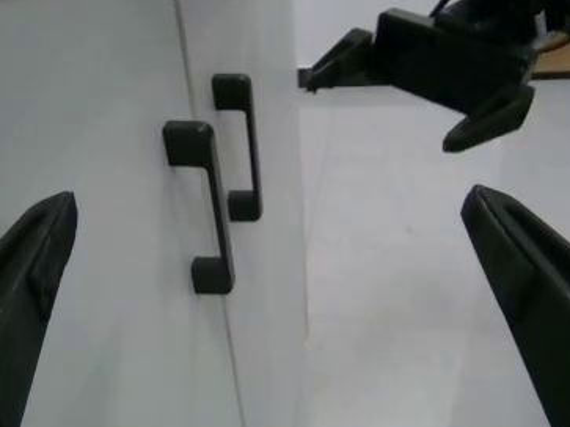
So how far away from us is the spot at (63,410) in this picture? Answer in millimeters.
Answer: 152
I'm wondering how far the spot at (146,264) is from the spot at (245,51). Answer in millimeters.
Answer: 219
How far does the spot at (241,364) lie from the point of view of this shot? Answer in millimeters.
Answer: 400
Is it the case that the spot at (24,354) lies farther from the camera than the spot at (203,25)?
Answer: No
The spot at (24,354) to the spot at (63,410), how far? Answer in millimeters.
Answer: 73
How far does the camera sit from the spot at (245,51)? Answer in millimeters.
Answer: 383
